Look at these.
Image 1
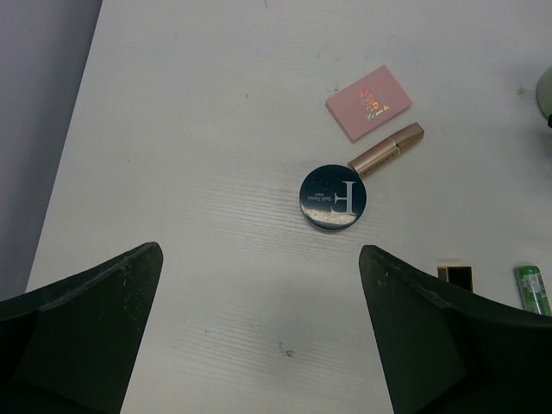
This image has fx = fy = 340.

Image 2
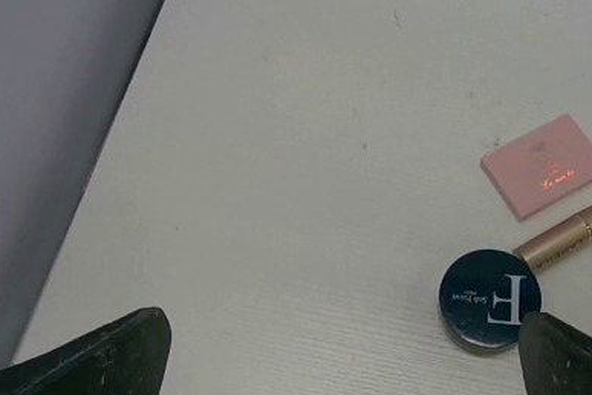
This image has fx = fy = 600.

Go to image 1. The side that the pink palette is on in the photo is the right.
